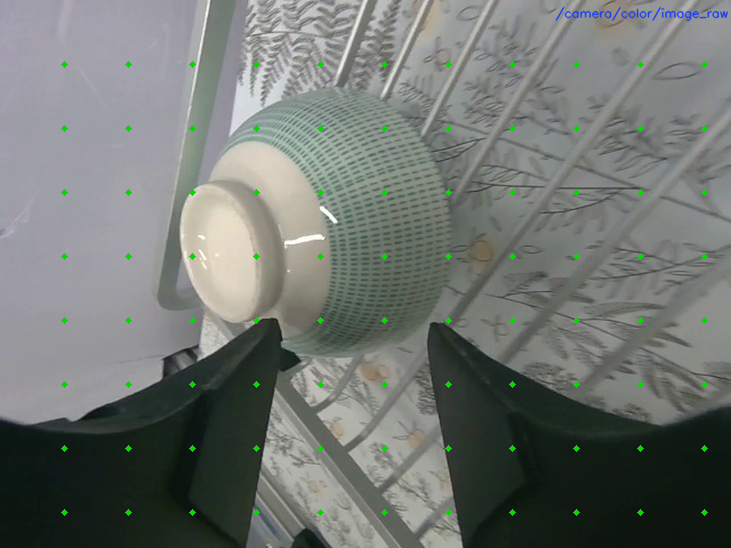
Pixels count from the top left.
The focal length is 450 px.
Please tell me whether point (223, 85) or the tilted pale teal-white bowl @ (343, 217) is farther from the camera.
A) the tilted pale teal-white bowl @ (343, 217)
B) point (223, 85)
B) point (223, 85)
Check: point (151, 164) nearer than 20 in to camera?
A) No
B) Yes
B) Yes
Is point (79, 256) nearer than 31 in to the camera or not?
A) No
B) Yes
B) Yes
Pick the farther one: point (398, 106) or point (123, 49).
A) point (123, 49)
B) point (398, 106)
A) point (123, 49)
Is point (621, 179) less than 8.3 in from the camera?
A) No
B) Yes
B) Yes
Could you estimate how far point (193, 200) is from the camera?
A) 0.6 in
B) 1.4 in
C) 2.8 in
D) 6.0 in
D) 6.0 in
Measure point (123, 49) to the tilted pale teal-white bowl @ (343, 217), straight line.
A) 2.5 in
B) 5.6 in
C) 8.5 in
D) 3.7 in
C) 8.5 in
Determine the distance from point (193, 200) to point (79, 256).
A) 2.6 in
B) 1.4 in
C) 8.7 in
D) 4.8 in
C) 8.7 in
